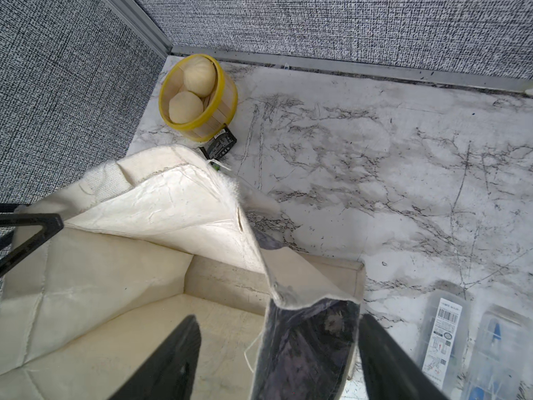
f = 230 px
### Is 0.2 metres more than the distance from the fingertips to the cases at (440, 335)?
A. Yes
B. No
B

